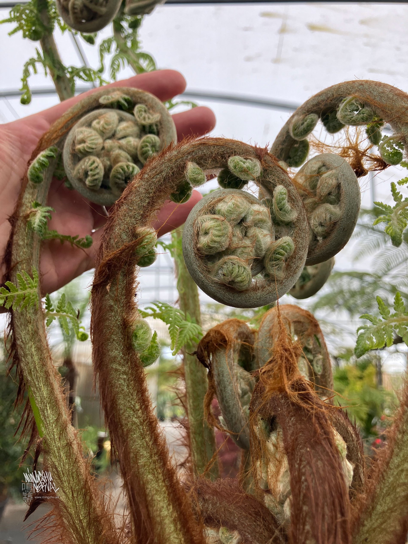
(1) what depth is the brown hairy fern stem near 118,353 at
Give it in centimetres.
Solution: Approximately 39.7 cm.
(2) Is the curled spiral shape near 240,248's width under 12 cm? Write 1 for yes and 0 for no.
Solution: 1
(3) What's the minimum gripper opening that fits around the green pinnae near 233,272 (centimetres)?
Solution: I'd estimate 1.5 cm.
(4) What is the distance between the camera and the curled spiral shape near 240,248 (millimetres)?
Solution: 382 mm.
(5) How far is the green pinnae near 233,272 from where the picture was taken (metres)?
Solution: The depth is 0.373 m.
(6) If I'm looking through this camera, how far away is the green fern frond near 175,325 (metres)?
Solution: 0.449 m, roughly.
